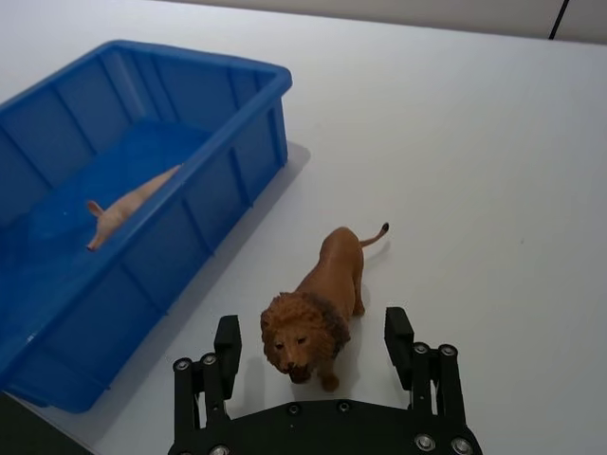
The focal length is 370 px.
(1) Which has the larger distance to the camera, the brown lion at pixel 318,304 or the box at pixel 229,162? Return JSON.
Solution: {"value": "box"}
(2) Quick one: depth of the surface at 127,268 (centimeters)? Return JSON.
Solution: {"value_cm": 17.6}
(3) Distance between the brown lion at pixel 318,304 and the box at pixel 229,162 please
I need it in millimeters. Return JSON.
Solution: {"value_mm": 118}
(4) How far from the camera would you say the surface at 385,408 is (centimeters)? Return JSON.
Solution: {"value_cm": 11.0}
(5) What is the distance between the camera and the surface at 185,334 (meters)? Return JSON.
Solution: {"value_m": 0.210}
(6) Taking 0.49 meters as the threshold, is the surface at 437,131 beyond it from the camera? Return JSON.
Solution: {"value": false}
